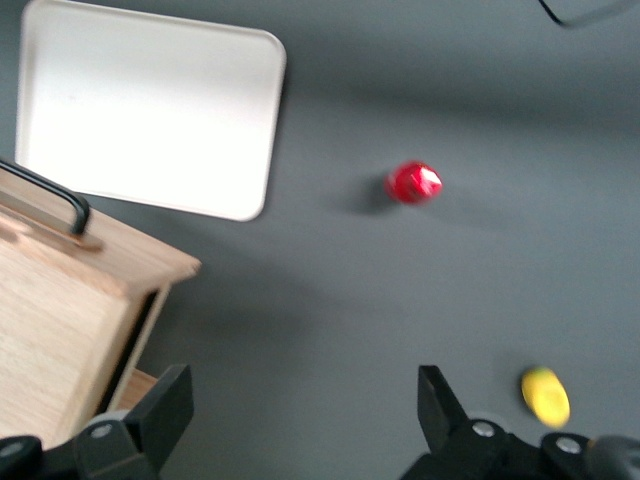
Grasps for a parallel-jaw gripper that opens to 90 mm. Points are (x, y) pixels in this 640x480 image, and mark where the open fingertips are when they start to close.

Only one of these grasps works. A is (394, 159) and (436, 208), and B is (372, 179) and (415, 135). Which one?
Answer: A

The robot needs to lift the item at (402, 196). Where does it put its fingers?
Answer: [[394, 203], [439, 162]]

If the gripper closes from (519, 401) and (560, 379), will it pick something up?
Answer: Yes

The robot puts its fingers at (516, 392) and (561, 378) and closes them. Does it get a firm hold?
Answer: Yes

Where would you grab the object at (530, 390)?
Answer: [[515, 403], [566, 380]]

